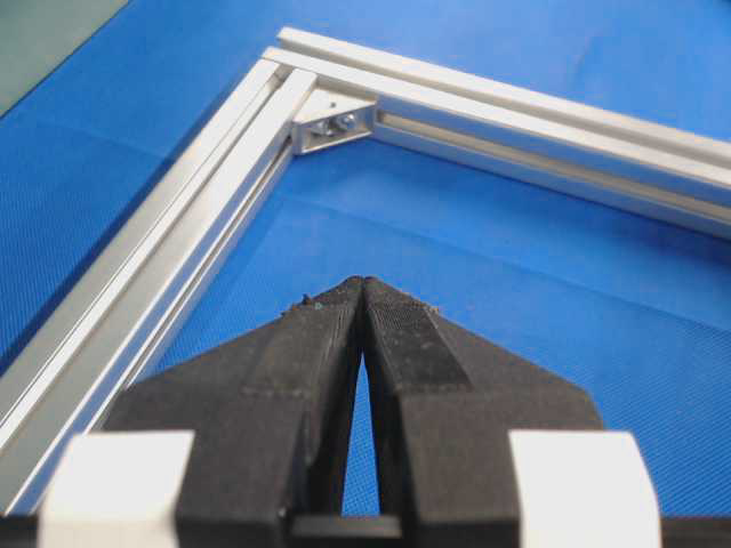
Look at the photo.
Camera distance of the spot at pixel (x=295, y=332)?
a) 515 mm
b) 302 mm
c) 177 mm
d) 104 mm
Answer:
d)
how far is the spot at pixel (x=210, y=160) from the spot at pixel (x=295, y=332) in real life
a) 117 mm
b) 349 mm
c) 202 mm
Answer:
c)
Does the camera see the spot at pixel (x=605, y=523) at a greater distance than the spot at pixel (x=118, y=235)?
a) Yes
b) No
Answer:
b)
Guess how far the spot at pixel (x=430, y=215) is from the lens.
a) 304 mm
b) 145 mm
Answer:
a)
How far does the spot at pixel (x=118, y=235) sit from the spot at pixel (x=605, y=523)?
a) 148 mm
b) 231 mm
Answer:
b)
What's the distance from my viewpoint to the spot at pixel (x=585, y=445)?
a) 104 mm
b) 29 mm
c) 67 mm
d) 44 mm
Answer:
c)
